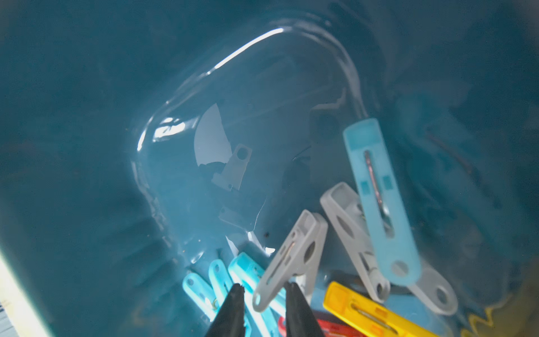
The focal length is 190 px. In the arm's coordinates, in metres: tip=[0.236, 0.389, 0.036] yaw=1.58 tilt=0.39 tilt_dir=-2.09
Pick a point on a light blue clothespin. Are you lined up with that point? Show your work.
Light blue clothespin: at (394, 243)
Spot straight below the gripper: (267, 283)
Offset right in the picture: about 0.048 m
Offset up in the picture: about 0.036 m
Picture right, in the arm's axes = (cos(yaw), sin(yaw)) = (cos(1.58), sin(1.58)) = (-0.009, 1.000)
Picture up, in the arm's axes = (-sin(yaw), cos(yaw)) = (-1.000, -0.009)
Move = offset right * picture right + offset up * picture up = 0.048 * (-0.009, 1.000) + 0.036 * (-1.000, -0.009) = (-0.036, 0.048) m
Goal = tip + move = (0.236, 0.389) + (-0.036, 0.048) = (0.200, 0.437) m
Length of the move = sqrt((-0.036)^2 + 0.048^2) = 0.060 m
Lined up (within 0.02 m)? 0.060 >= 0.02, so no
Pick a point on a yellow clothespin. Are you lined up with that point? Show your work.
Yellow clothespin: at (362, 312)
Spot straight below the gripper: (267, 283)
Offset right in the picture: about 0.045 m
Offset up in the picture: about -0.006 m
Picture right, in the arm's axes = (cos(yaw), sin(yaw)) = (cos(1.58), sin(1.58)) = (-0.009, 1.000)
Picture up, in the arm's axes = (-sin(yaw), cos(yaw)) = (-1.000, -0.009)
Move = offset right * picture right + offset up * picture up = 0.045 * (-0.009, 1.000) + (-0.006) * (-1.000, -0.009) = (0.006, 0.045) m
Goal = tip + move = (0.236, 0.389) + (0.006, 0.045) = (0.242, 0.434) m
Length of the move = sqrt(0.006^2 + 0.045^2) = 0.045 m
Lined up (within 0.02 m)? 0.045 >= 0.02, so no
